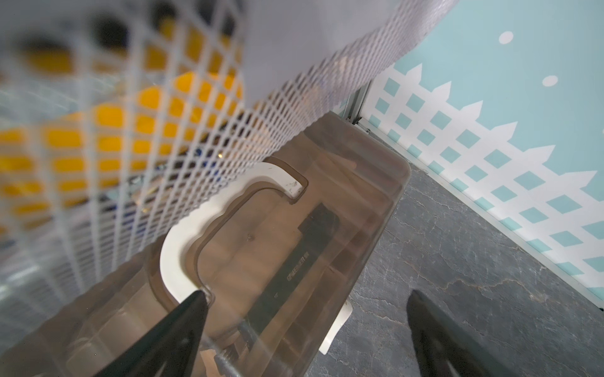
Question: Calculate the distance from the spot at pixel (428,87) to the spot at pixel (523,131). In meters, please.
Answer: I'd say 0.166 meters.

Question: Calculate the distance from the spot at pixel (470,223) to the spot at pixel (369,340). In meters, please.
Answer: I'd say 0.301 meters.

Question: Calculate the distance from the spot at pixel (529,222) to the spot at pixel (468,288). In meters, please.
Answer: I'd say 0.196 meters.

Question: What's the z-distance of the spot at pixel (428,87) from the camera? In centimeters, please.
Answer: 41.0 centimeters.

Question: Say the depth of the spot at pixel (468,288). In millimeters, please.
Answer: I'd estimate 376 millimeters.

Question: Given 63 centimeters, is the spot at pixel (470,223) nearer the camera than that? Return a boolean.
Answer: true

